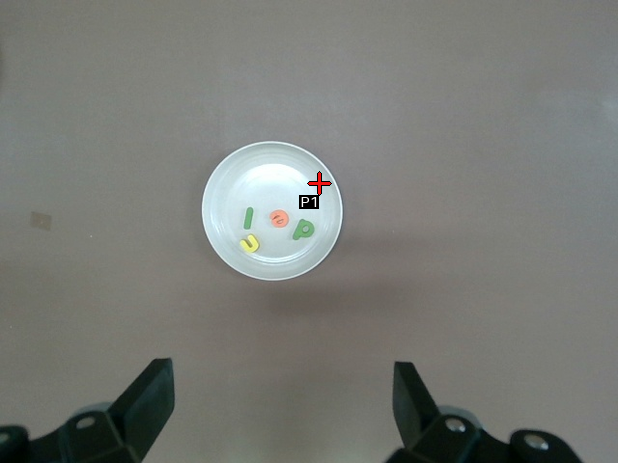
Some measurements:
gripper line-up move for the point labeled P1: right: 2.6 cm, up: 8.6 cm
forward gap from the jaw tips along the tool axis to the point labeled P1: 38.8 cm
